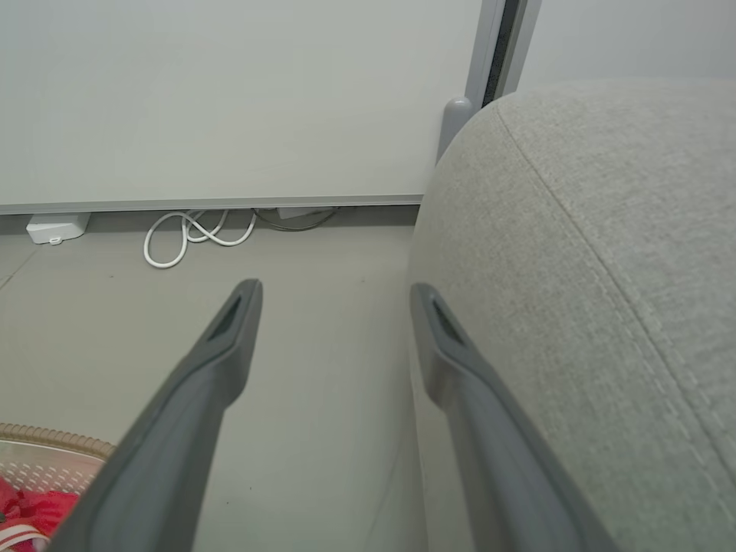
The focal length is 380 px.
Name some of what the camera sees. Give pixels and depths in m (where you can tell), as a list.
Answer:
- wall [159,99]: 0.507 m
- white cable [195,234]

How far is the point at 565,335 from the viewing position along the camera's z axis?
0.145 metres

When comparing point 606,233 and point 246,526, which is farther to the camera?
point 246,526

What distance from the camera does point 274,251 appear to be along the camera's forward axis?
2.135 feet

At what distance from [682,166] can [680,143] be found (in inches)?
0.91

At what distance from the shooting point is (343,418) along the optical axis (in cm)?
44.5

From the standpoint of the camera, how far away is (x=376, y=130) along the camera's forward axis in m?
0.569

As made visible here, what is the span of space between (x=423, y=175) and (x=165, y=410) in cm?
61.0

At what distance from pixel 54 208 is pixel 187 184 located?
255mm

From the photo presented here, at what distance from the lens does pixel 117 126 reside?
0.527m

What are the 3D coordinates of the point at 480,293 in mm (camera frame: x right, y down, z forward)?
(58, 9, 201)

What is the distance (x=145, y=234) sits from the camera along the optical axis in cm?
67.1

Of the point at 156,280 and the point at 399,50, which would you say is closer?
the point at 399,50

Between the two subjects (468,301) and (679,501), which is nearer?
(679,501)

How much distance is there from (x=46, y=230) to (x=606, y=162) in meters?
0.838

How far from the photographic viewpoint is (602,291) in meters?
0.143

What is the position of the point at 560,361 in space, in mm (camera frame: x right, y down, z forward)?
(70, 32, 143)

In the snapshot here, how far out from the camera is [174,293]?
0.572m
